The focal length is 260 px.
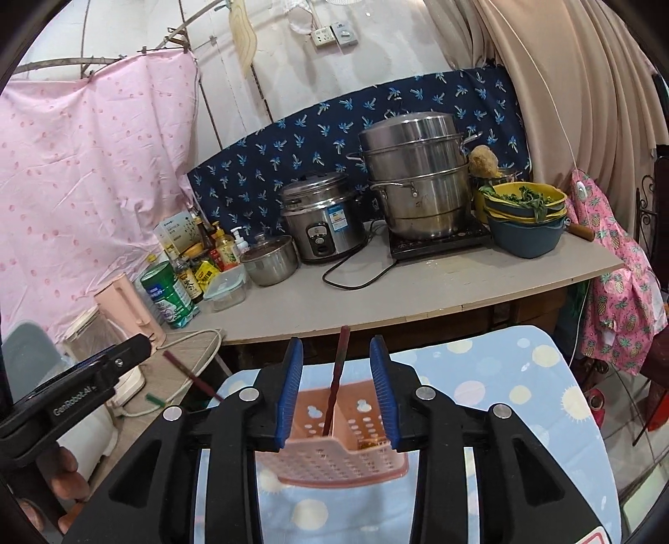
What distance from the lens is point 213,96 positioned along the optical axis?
0.901 meters

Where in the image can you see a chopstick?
(336, 376)

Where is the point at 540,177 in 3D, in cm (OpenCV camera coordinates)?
(73.9, -37.4, 66.1)

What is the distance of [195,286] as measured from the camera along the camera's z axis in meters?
0.887

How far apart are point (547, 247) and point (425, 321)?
36.9 centimetres

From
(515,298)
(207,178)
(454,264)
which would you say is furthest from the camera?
(207,178)

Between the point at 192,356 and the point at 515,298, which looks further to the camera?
the point at 192,356

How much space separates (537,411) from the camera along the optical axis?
242 mm

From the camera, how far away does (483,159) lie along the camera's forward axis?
609 mm

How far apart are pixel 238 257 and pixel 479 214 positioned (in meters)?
0.891

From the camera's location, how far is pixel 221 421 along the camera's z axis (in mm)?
63

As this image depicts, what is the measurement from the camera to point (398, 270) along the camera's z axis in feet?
2.145

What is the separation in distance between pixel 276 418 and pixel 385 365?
46mm

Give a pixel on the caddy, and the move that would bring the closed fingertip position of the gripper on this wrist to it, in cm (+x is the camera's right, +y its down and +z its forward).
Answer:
[335, 456], offset (-0.2, 14.0, 8.9)

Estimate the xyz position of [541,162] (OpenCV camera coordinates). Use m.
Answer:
(0.732, -0.425, 0.633)

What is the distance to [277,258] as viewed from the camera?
0.790m

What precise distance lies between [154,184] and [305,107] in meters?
0.711

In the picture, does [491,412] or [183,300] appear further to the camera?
[183,300]

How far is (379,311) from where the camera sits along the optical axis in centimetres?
53.3
